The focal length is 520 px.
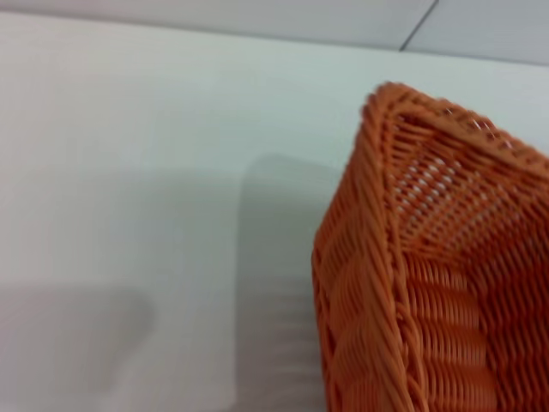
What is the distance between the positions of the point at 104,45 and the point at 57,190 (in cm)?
12.7

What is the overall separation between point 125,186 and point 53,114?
0.068 meters

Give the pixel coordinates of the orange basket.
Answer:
(411, 257)

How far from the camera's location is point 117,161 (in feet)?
1.118

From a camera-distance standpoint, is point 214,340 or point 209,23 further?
point 209,23

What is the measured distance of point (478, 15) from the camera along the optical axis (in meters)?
0.517

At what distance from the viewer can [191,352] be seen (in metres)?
0.306

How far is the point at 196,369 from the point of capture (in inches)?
11.90

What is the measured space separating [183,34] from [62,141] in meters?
0.143

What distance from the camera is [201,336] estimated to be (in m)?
0.311

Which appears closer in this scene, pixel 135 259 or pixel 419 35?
pixel 135 259

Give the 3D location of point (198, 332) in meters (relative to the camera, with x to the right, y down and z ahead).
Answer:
(-0.042, 0.074, 0.312)

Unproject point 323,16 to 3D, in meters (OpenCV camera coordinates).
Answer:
(0.047, -0.165, 0.454)

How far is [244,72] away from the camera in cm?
42.3

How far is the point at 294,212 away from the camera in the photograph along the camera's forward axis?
1.227ft

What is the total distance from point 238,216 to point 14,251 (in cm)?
13.7

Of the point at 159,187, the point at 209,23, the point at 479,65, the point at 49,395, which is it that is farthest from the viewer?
the point at 479,65

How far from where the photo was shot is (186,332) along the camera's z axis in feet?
1.015
